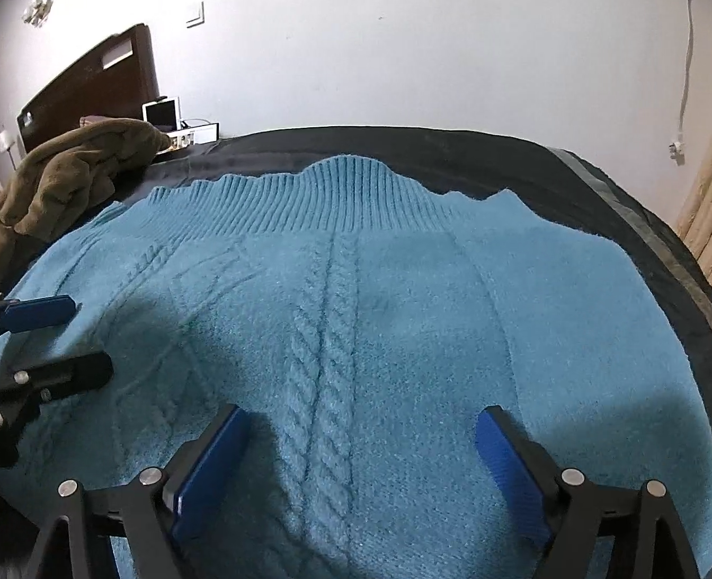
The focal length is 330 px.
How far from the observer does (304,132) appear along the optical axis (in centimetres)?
43.9

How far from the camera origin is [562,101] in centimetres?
64.4

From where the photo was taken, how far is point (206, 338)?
135 mm

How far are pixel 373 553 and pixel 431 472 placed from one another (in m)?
0.033

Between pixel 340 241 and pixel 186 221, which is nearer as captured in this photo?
pixel 340 241

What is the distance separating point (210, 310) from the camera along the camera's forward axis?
5.79 inches

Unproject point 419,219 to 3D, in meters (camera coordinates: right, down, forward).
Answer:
(0.041, -0.046, 0.208)

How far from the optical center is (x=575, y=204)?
0.960 feet

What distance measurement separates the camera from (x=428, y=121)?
0.828 m

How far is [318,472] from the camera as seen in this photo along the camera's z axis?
0.092 metres

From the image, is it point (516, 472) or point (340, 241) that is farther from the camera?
point (340, 241)

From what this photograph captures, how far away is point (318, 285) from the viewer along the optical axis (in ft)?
0.526

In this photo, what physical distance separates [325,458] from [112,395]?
0.099m

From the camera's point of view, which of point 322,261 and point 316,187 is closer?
point 322,261

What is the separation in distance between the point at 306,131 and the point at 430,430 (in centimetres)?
45.4

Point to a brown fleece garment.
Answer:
[66, 186]

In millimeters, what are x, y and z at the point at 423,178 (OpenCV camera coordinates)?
(67, -112, 309)

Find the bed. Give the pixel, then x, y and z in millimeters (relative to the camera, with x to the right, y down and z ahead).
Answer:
[622, 202], at (359, -129, 321)

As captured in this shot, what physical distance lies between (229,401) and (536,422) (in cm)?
11.7

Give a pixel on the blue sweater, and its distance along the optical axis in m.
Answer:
(384, 318), 0.145 m
